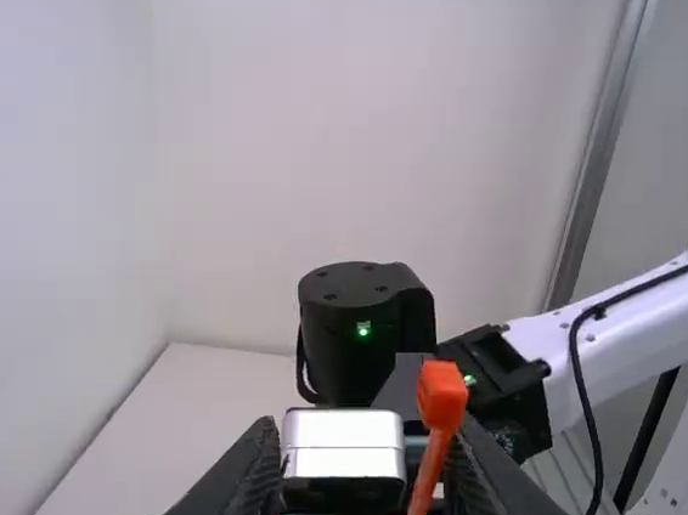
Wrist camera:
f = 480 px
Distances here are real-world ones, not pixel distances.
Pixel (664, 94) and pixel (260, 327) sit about 86.1 cm from each other.
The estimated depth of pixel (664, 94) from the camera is 77.3 cm.
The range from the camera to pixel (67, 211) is 65.5 cm.
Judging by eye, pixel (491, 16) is 77.5 cm from the camera.
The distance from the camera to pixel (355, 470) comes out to 14.3 cm.
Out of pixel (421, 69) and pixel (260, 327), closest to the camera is pixel (421, 69).
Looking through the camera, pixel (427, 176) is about 87.5 cm away.
